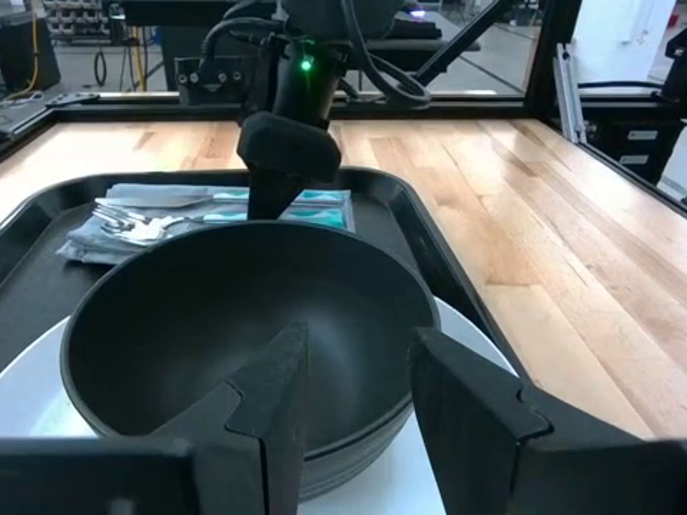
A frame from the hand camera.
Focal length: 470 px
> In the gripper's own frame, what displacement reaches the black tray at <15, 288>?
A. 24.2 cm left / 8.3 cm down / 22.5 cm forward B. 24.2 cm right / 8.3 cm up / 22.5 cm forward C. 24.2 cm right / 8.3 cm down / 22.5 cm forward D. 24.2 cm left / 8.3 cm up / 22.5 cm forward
A
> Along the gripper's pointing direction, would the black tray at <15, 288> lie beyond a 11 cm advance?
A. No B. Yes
B
